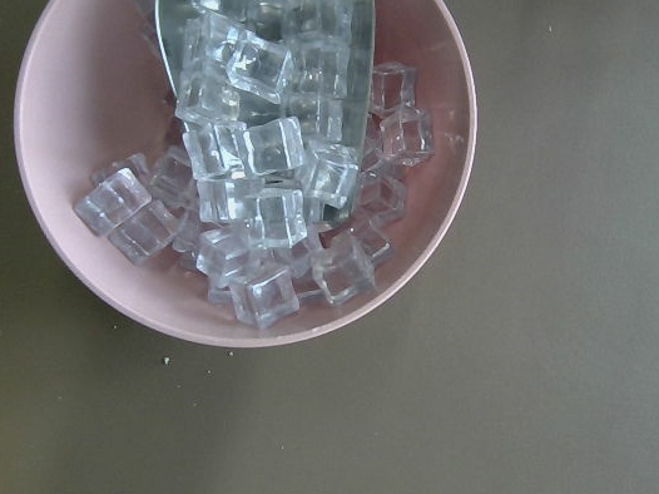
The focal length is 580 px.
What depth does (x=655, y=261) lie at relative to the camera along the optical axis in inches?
13.51

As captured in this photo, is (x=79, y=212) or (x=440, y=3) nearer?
(x=440, y=3)

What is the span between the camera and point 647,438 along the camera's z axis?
13.39 inches

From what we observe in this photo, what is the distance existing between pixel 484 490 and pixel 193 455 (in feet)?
0.557

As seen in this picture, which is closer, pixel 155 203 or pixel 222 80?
pixel 222 80

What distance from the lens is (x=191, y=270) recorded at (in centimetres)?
31.1

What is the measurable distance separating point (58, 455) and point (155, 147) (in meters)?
0.186

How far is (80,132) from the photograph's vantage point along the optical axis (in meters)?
0.288

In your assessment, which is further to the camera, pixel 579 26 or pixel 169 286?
pixel 579 26

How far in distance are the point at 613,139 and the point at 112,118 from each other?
290 millimetres

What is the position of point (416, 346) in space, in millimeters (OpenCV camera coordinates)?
(51, 59, 342)

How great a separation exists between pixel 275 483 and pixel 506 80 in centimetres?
27.5

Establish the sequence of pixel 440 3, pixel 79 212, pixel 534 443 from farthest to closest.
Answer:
pixel 534 443, pixel 79 212, pixel 440 3

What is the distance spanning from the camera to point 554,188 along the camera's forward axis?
34.5 cm

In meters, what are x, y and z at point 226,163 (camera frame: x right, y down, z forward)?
(-0.046, -0.038, 0.261)

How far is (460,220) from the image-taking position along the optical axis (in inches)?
13.56

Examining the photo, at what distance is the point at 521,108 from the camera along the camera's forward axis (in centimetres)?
34.6

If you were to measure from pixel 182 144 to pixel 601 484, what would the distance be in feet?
1.014

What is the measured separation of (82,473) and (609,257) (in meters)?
0.334

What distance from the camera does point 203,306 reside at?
28.6cm

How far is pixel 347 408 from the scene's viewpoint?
342mm

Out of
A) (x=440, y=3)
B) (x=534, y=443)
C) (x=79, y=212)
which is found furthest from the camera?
(x=534, y=443)

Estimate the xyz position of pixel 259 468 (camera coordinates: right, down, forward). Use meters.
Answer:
(-0.040, 0.128, 0.341)
